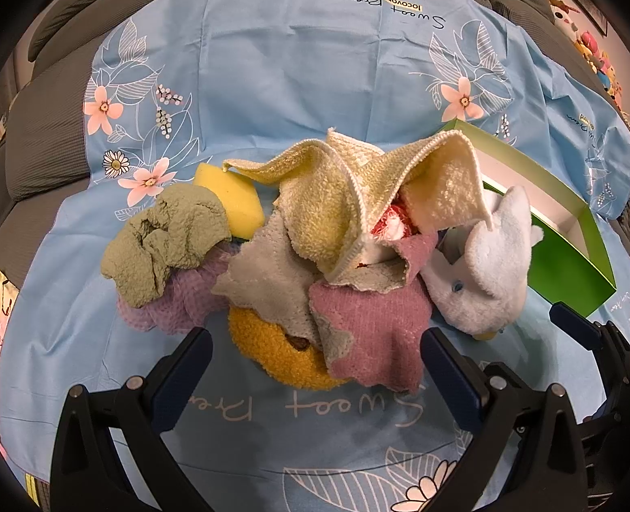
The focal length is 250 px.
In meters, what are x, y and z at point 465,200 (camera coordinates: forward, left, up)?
(0.104, -0.074, 0.027)

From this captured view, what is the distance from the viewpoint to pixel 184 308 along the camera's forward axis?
0.148 m

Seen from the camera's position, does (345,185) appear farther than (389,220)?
No

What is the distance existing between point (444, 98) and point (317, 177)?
0.312m

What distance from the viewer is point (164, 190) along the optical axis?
0.507 feet

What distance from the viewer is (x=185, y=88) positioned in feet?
0.908

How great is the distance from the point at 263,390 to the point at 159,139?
1.340 feet

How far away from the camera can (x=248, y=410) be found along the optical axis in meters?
0.130

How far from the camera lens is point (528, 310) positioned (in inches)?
6.78

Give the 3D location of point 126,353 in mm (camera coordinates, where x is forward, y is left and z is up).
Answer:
(142, 150, -76)

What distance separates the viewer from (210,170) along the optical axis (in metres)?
0.217

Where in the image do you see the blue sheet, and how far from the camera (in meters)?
[302, 75], 0.282 meters

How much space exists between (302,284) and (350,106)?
0.943ft

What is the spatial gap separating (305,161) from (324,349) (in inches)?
5.19

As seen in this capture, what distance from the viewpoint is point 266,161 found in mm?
299

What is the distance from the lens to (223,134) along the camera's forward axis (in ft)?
1.110

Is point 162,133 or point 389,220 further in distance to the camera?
point 162,133

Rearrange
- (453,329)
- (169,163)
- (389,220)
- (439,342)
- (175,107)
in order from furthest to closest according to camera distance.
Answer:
1. (169,163)
2. (175,107)
3. (453,329)
4. (389,220)
5. (439,342)
